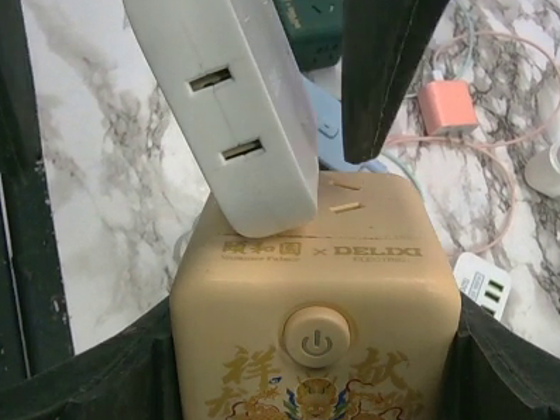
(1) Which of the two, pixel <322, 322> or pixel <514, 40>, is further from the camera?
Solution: Probably pixel <514, 40>.
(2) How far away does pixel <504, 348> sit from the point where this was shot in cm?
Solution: Roughly 9.2 cm from the viewpoint.
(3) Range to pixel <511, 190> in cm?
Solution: It's about 47.2 cm away.
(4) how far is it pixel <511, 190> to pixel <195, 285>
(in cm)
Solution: That's roughly 43.0 cm.
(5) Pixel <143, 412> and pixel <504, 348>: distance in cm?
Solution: It comes to 6.5 cm.
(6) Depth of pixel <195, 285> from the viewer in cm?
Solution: Somewhere near 10.4 cm.
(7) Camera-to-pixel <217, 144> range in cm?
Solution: It's about 9.5 cm away.
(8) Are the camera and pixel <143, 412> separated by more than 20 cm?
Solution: No.
